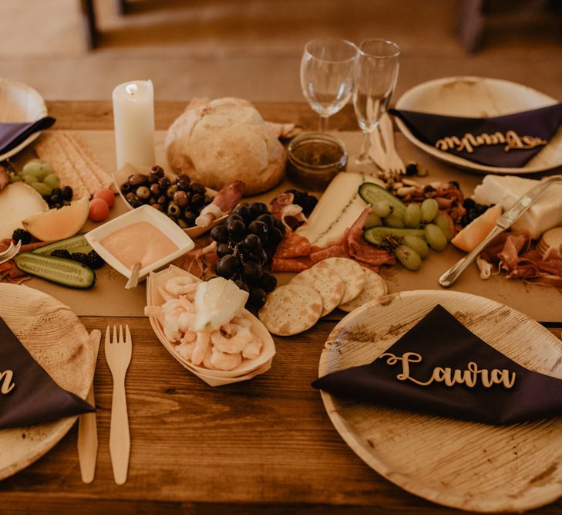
Let me know the depth of the wine glass located at <373, 86>. No need to be exact. Answer in a sentence. Answer: Its depth is about 42 inches.
The script name place card located at <451, 374> vs the round rustic bread located at <226, 146>, which is nearer the lens? Answer in a sentence. Answer: The script name place card is closer.
What's the range from the camera to the paper food boat located at <199, 370>? No need to be exact. Tell me briefly. Answer: Approximately 33 inches.
What is the distance between the round rustic bread located at <226, 146> and the script name place card located at <451, 374>, measured point to point? No need to be exact. Tell me briefly. Answer: About 16 inches apart.
Checking: how far is the disposable wooden cutlery located at <119, 400> from my camera right now? No need to be exact. Tell me briefly. Answer: Approximately 33 inches.
Distance of the spot at <143, 270> from the lens? No need to be exact. Tell me briefly. Answer: Estimated at 36 inches.
